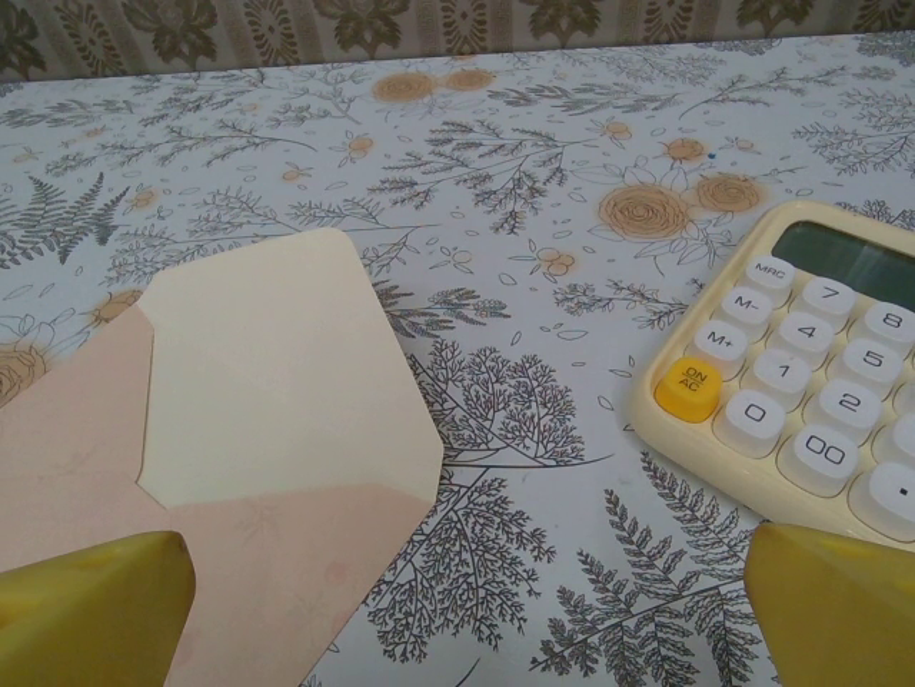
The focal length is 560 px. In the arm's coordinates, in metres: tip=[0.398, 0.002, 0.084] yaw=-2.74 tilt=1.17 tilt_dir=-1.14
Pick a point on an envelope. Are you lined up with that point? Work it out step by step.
Envelope: at (246, 415)
Spot straight below the gripper: (488, 655)
Error right in the image ≈ -0.083 m
Error up in the image ≈ 0.079 m
Image right, in the arm's axes = (cos(yaw), sin(yaw)) = (cos(-2.74), sin(-2.74)) = (-0.920, -0.391)
Image up, in the arm's axes = (-sin(yaw), cos(yaw)) = (0.391, -0.920)
Move = error right × image right + error up × image up = -0.083 × (-0.920, -0.391) + 0.079 × (0.391, -0.920) = (0.107, -0.040) m
New position = tip + move = (0.398, 0.002) + (0.107, -0.040) = (0.505, -0.038) m
Length of the move = √(0.107² + (-0.040)²) = 0.114 m
Lined up (within 0.02 m)? 0.114 ≥ 0.02, so no
